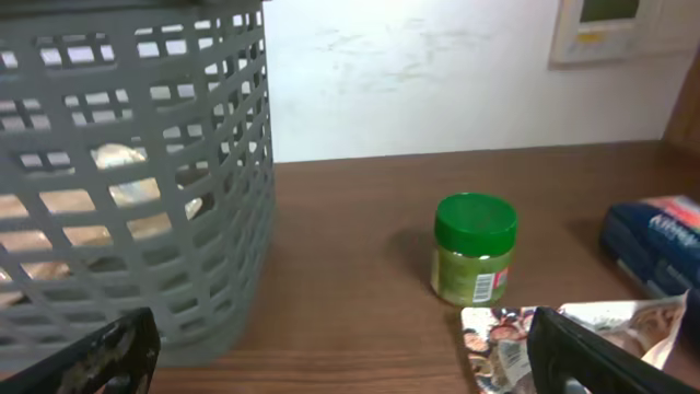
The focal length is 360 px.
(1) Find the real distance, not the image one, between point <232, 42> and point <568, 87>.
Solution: 551 mm
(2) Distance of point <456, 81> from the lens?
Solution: 560 mm
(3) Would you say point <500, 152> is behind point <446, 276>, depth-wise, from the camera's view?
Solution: yep
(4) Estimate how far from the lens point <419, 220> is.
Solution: 438 mm
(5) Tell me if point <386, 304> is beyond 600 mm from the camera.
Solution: nope
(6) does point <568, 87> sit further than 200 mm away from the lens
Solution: yep
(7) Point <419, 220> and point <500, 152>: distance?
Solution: 258 mm
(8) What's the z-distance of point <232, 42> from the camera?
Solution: 230 mm
